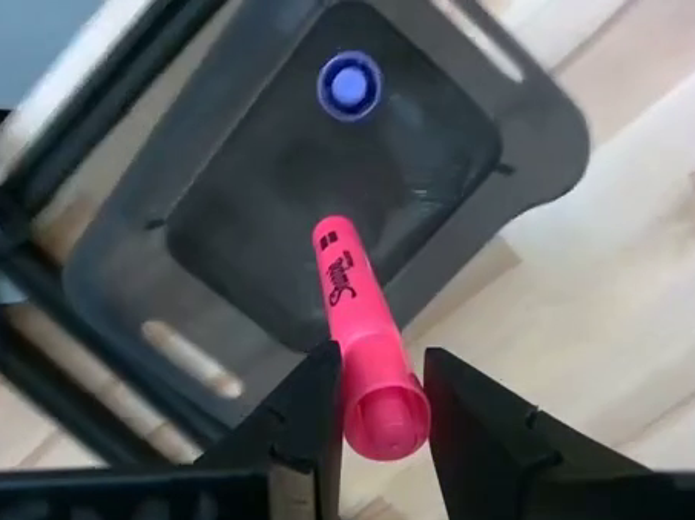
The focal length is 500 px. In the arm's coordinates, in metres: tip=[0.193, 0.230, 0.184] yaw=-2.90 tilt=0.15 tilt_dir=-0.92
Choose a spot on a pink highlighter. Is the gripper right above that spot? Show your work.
Pink highlighter: pixel (387, 405)
Going straight down, the gripper lands at: (390, 367)
Offset right in the image: about -0.001 m
Offset up in the image: about -0.002 m
Image right, in the arm's axes = (cos(yaw), sin(yaw)) = (cos(-2.90), sin(-2.90)) = (-0.971, -0.239)
Image up, in the arm's axes = (-sin(yaw), cos(yaw)) = (0.239, -0.971)
Move = offset right * image right + offset up * image up = -0.001 * (-0.971, -0.239) + (-0.002) * (0.239, -0.971) = (0.000, 0.002) m
New position = tip + move = (0.193, 0.230) + (0.000, 0.002) = (0.193, 0.232) m
Distance to move = sqrt(0.000^2 + 0.002^2) = 0.002 m
Lined up (within 0.02 m)? 0.002 < 0.02, so yes
